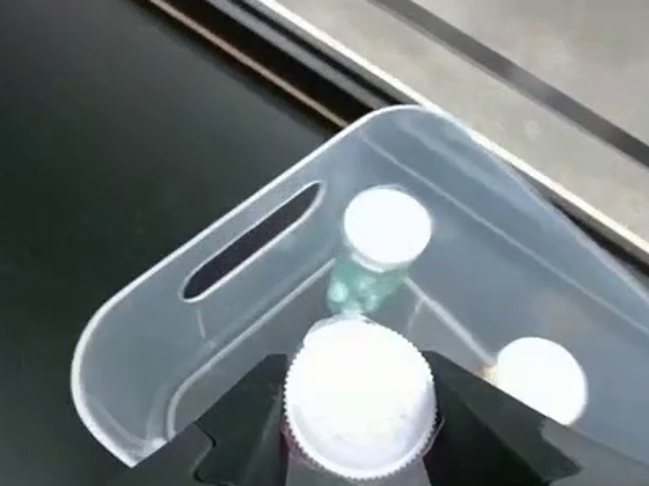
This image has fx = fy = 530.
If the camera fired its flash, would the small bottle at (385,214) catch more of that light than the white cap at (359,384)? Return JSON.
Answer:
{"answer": "no"}
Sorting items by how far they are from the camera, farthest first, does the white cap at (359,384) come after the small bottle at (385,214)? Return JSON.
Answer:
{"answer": "yes"}
